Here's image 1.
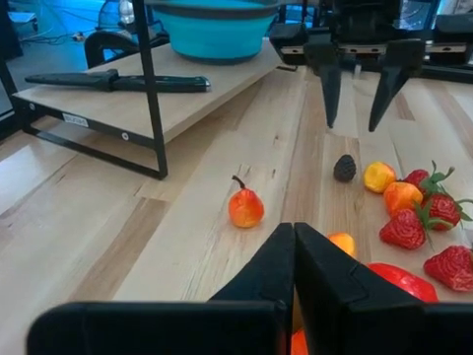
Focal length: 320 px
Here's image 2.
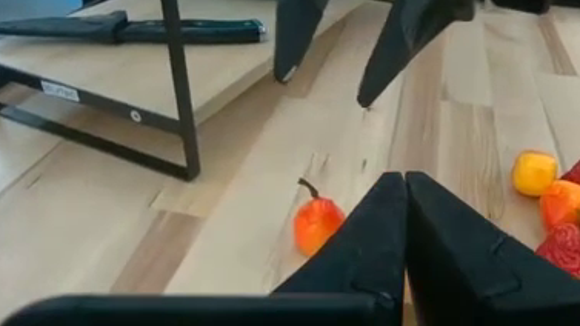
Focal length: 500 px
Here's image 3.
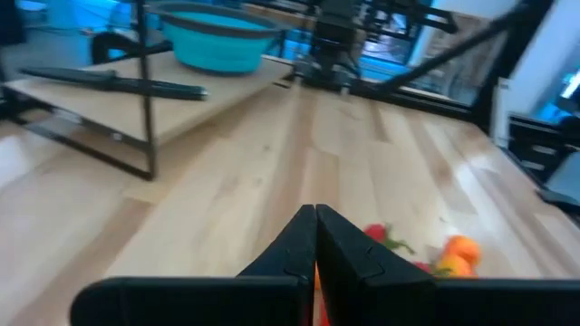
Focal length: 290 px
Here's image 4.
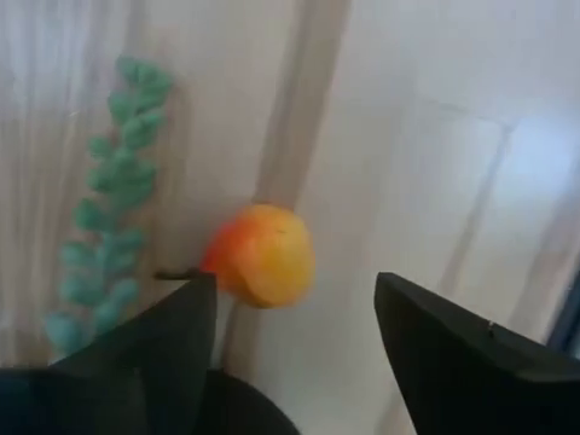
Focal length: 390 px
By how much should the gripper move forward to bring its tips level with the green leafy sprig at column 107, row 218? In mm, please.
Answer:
The approach depth from the fingertips to the green leafy sprig at column 107, row 218 is about 18 millimetres.
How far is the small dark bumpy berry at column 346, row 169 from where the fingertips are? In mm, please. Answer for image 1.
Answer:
Straight-line range from the fingertips to the small dark bumpy berry at column 346, row 169: 233 millimetres.
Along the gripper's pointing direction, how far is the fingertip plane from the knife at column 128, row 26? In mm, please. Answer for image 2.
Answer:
Projected onto the approach axis, the distance from the fingertips to the knife at column 128, row 26 comes to 286 millimetres.
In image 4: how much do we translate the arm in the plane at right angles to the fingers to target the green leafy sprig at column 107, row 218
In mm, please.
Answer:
The planar move that aligns the end effector with the green leafy sprig at column 107, row 218 is 60 millimetres left and 15 millimetres up.
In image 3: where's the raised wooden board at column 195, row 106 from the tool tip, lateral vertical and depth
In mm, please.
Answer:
Using the gripper's own axes, the move from the fingertips to the raised wooden board at column 195, row 106 is 129 millimetres left, 1 millimetre up and 268 millimetres forward.
